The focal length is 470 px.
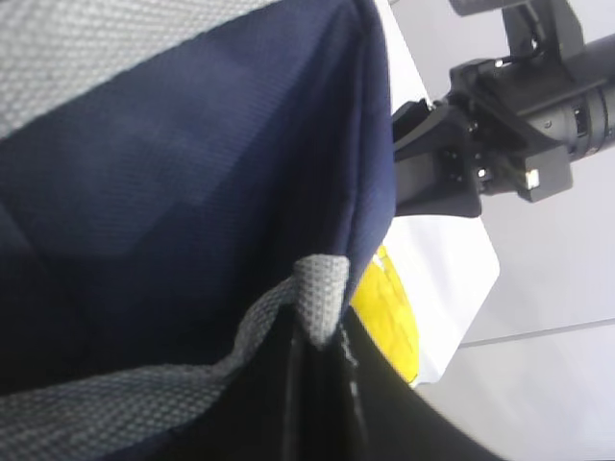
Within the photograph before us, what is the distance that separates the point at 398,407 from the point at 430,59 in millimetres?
896

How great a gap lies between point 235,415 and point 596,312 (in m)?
1.17

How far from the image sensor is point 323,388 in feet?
0.31

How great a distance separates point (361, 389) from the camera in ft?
0.26

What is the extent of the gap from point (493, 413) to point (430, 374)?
910 millimetres

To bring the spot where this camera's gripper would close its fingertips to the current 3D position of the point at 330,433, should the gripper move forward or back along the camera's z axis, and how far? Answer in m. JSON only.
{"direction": "back", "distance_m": 0.032}

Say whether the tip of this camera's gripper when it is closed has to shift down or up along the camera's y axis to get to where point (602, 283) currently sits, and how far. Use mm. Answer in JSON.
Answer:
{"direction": "down", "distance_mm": 107}

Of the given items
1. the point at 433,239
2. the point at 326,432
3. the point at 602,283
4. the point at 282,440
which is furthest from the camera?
the point at 602,283

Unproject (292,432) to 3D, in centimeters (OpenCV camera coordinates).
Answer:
(-0.2, 3.1, 6.8)

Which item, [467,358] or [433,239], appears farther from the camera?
[467,358]

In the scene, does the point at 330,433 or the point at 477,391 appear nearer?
the point at 330,433

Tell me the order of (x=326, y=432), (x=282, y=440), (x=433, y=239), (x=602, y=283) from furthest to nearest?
(x=602, y=283), (x=433, y=239), (x=326, y=432), (x=282, y=440)

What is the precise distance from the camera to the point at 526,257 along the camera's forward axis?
1.00 m

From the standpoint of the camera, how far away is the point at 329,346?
0.10 metres

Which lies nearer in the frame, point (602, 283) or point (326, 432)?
point (326, 432)

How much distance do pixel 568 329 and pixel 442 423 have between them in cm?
119.7

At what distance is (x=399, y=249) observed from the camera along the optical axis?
59.5 cm

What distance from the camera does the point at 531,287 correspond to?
1051mm

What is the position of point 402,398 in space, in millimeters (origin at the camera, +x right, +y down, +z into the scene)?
(15, 30, 77)

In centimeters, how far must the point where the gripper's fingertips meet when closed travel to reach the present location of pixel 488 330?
118.7

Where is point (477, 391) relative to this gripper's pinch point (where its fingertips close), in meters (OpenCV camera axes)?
(0.463, 0.450, 1.190)

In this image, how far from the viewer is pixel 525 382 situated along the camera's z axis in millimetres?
1224

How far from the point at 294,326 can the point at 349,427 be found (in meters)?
0.03

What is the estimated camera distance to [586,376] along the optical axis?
3.753 feet

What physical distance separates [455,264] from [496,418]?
816 mm

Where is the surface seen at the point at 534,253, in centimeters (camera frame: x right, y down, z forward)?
(47.1, 7.9, 98.7)

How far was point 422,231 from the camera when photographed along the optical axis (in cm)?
67.1
